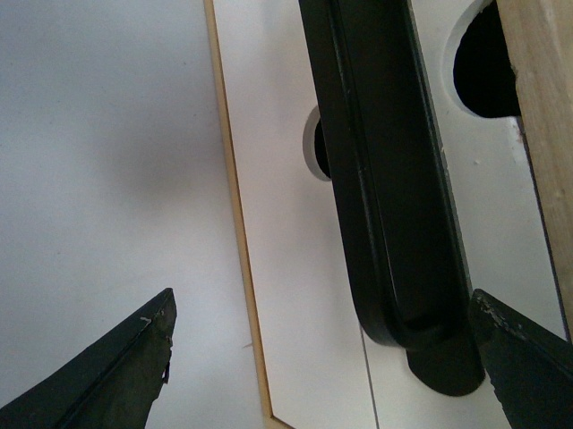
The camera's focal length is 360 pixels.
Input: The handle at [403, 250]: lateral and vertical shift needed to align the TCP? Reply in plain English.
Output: Depth aside, aligning with the handle needs a move of 2.9 centimeters to the right and 0.4 centimeters up.
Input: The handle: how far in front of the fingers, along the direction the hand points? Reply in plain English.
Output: The gripper's remaining advance to be level with the handle is 1.7 centimeters.
